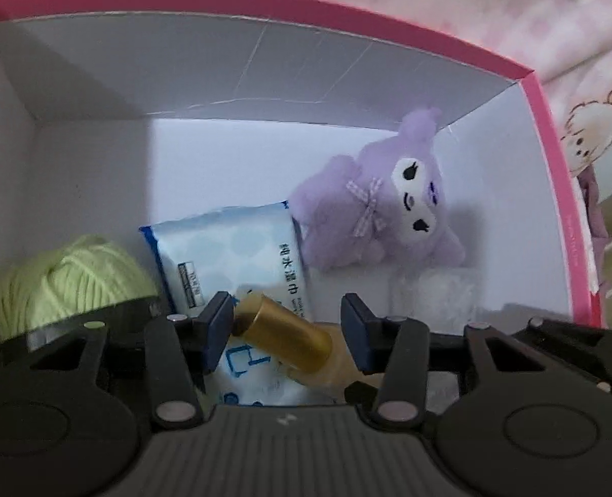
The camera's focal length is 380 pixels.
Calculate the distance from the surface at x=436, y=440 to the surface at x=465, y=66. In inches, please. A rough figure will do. 7 in
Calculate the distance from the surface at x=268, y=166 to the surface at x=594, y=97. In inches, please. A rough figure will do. 11 in
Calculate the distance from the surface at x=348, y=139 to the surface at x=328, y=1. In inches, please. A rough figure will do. 5 in
